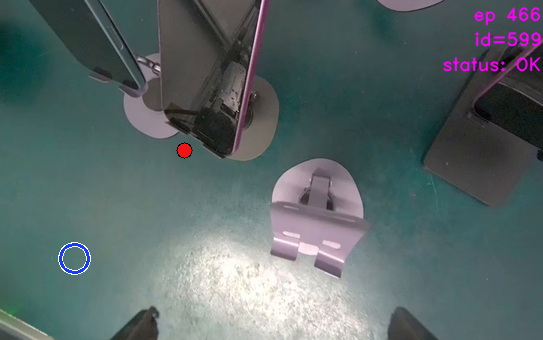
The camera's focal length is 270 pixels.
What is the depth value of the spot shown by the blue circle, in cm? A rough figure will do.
around 31 cm
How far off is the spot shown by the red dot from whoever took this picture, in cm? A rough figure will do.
around 29 cm
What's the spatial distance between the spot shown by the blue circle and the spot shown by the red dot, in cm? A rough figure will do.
around 18 cm
